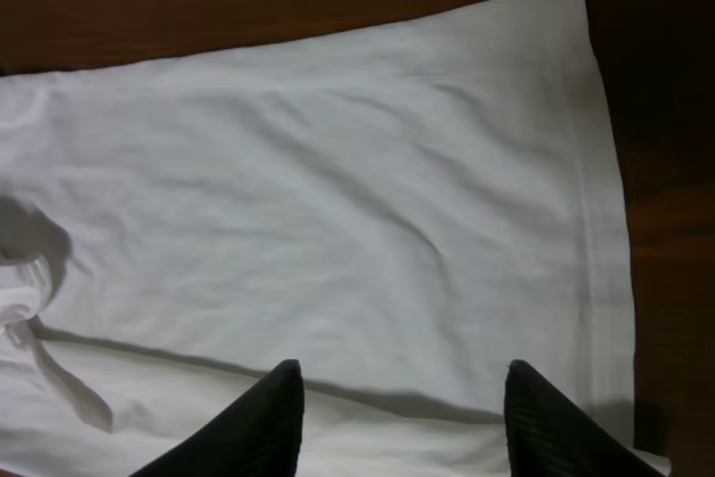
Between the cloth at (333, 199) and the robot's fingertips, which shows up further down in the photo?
the robot's fingertips
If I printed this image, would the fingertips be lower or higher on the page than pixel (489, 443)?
higher
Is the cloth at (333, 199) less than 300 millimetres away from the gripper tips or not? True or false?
true
